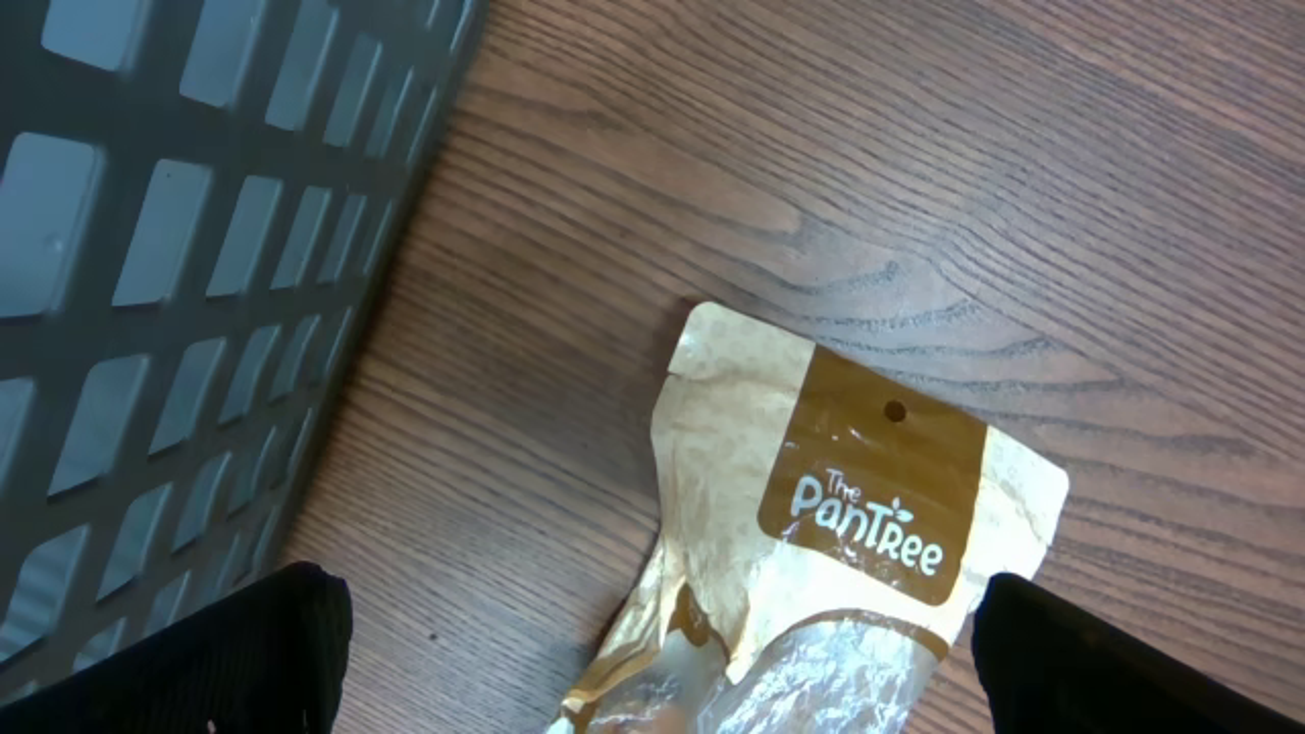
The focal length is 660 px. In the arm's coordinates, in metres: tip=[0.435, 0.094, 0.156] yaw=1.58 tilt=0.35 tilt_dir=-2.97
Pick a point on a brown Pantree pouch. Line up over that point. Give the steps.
Brown Pantree pouch: at (853, 500)
Spot straight below the gripper: (672, 427)
Error right in the image ≈ 0.058 m
Error up in the image ≈ -0.021 m
Image right, in the arm's axes = (cos(yaw), sin(yaw)) = (cos(1.58), sin(1.58)) = (-0.009, 1.000)
Image up, in the arm's axes = (-sin(yaw), cos(yaw)) = (-1.000, -0.009)
Move = error right × image right + error up × image up = 0.058 × (-0.009, 1.000) + (-0.021) × (-1.000, -0.009) = (0.020, 0.058) m
New position = tip + move = (0.435, 0.094) + (0.020, 0.058) = (0.455, 0.152) m
Distance to move = √(0.020² + 0.058²) = 0.061 m
Already lined up (within 0.02 m)? 0.061 ≥ 0.02, so no
